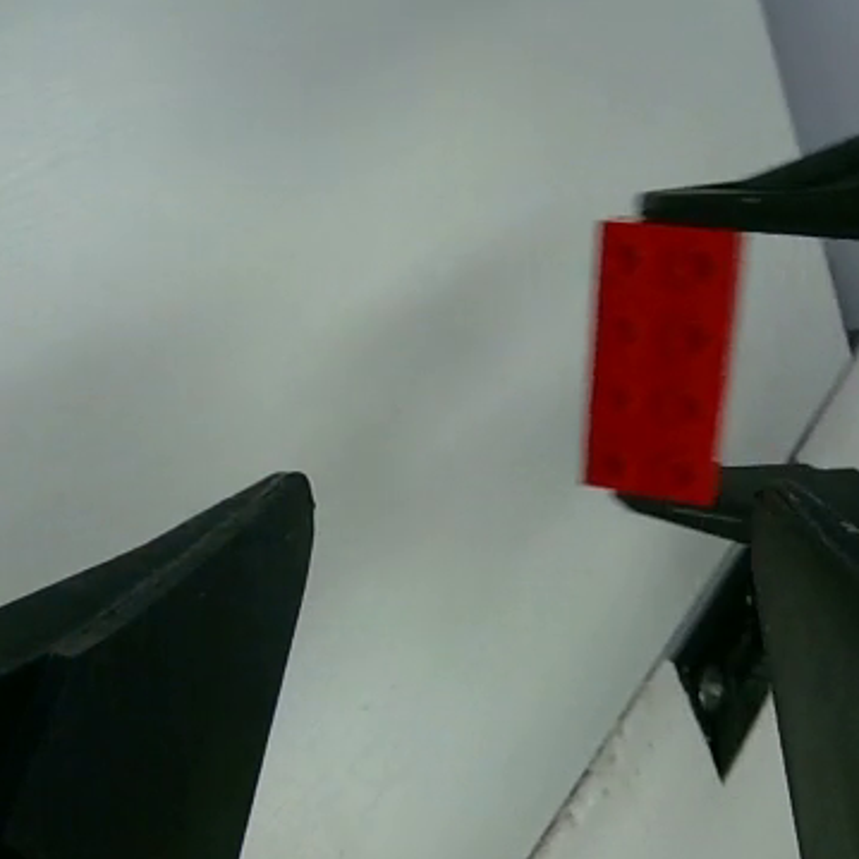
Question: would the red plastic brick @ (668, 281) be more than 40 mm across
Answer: no

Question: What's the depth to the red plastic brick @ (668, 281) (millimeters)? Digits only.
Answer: 206

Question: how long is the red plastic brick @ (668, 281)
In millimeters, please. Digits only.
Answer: 63

